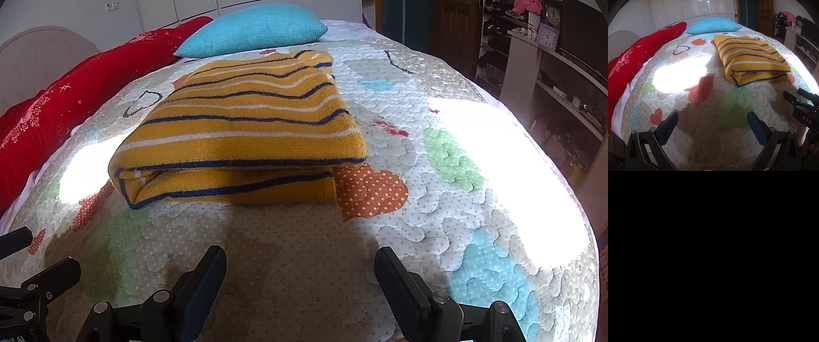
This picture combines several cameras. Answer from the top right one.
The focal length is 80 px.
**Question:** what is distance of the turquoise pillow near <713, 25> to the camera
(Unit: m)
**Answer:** around 0.469 m

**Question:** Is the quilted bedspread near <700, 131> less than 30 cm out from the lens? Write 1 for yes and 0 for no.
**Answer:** 1

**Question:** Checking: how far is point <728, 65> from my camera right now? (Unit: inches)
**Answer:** around 6.5 in

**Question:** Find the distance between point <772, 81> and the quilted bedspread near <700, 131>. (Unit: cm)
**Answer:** around 20.2 cm

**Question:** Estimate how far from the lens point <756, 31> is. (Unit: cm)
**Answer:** around 219.4 cm

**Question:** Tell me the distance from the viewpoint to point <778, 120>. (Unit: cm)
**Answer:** around 11.1 cm

